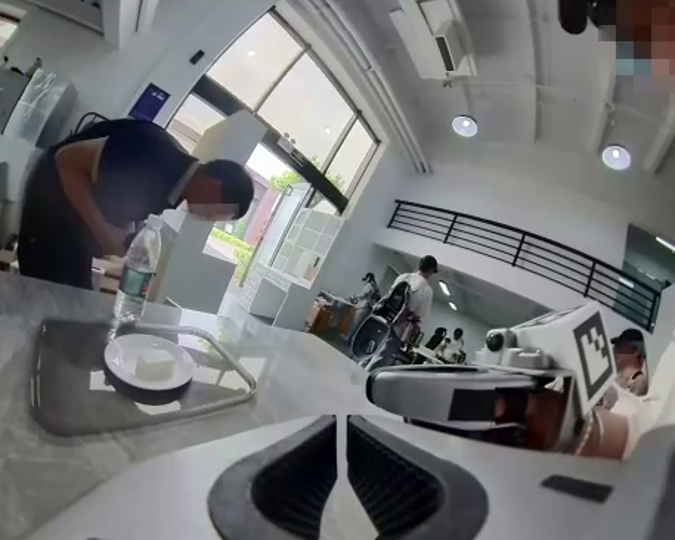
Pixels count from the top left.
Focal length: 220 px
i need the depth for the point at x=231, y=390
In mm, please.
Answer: roughly 348mm
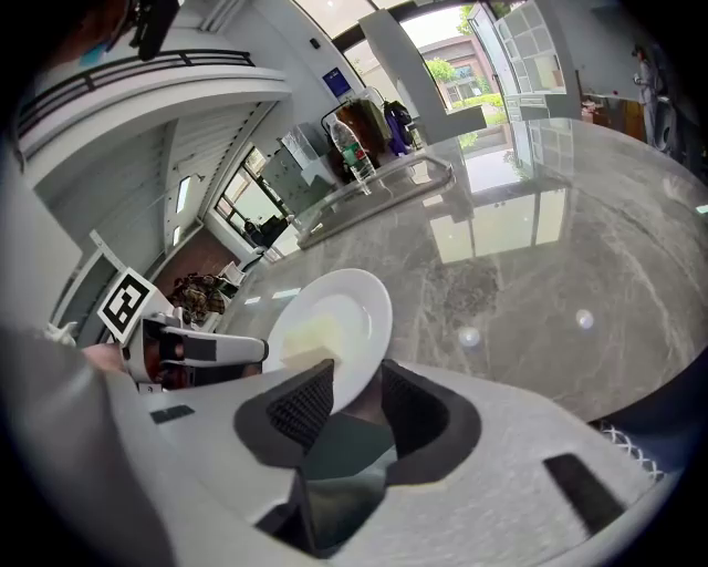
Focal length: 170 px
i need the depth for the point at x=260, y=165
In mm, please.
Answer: roughly 3296mm
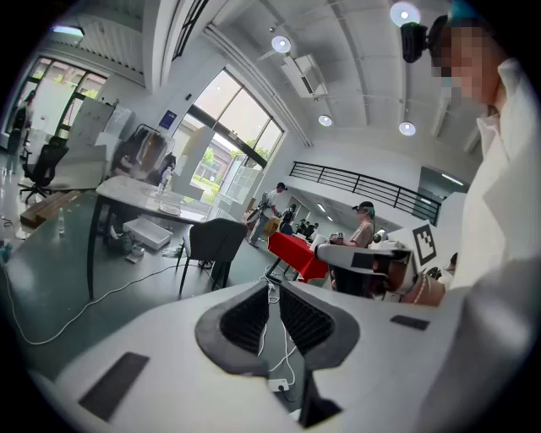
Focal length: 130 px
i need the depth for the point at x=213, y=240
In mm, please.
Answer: roughly 871mm
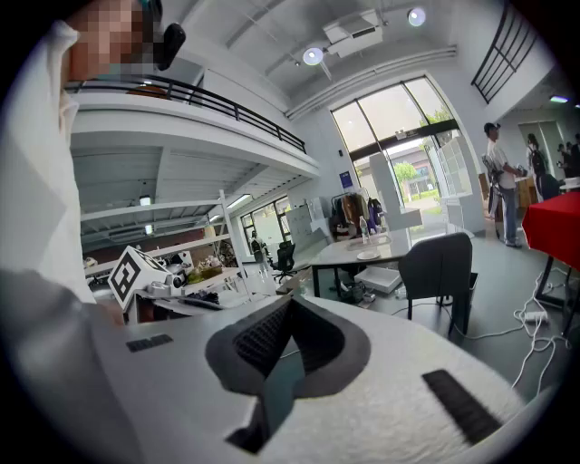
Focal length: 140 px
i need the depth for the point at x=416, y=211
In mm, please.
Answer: roughly 1877mm
